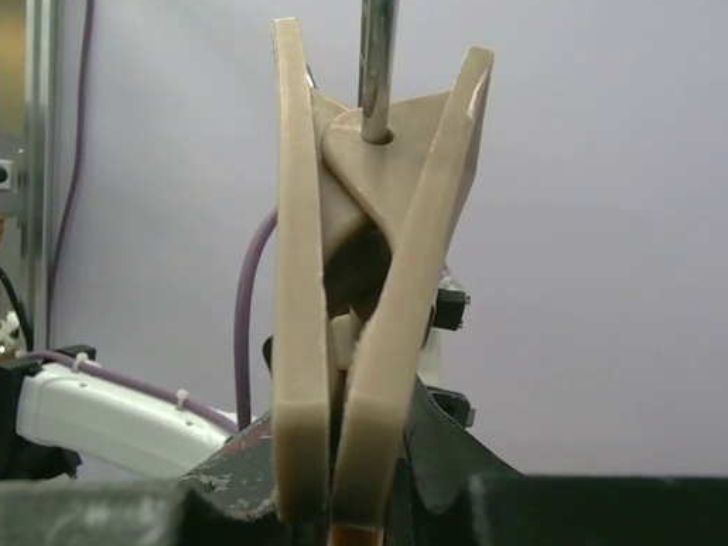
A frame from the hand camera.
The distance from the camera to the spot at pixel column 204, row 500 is 4 cm.
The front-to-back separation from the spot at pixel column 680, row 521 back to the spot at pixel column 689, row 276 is 71 cm.
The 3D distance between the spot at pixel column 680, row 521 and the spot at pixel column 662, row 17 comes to 83 cm.
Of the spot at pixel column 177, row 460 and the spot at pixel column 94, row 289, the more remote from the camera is the spot at pixel column 94, row 289.
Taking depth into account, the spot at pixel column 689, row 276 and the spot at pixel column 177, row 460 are 63 cm apart.
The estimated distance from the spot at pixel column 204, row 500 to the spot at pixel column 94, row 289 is 82 cm.
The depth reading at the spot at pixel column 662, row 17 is 72 cm.
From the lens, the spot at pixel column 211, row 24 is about 75 cm away.
